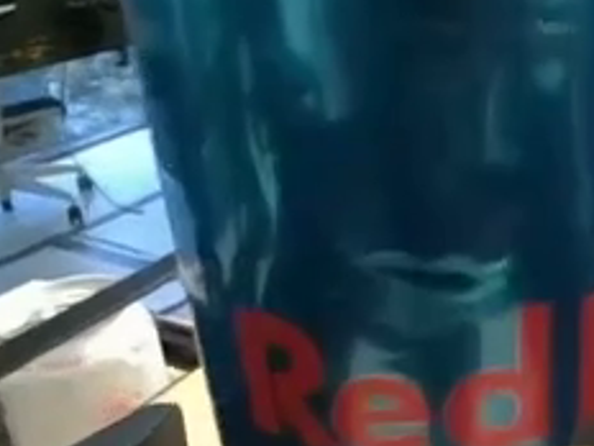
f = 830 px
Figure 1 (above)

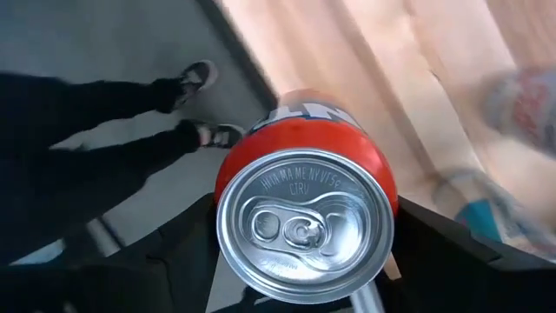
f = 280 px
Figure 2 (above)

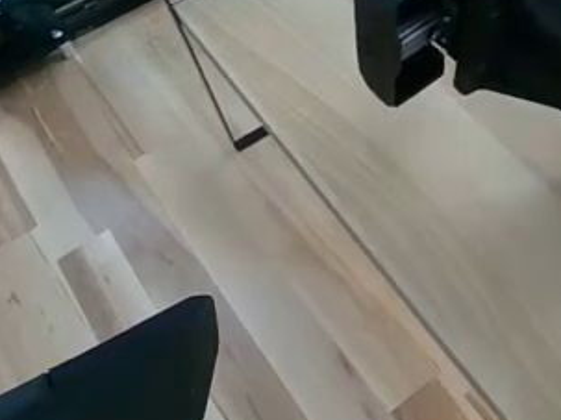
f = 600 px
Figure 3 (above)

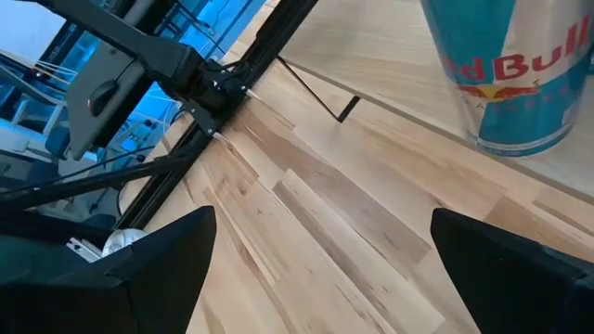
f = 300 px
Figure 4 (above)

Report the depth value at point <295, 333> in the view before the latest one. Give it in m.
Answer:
0.420m
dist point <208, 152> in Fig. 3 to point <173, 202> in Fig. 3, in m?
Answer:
0.052m
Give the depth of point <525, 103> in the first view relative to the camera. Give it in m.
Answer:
0.065m
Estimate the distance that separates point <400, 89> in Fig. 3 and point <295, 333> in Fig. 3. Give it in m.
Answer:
0.254m
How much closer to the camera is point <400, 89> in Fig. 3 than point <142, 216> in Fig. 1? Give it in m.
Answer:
2.972m
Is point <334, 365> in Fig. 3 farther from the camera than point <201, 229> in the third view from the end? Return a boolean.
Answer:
true
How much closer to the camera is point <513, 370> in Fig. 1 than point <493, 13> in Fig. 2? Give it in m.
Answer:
0.145m
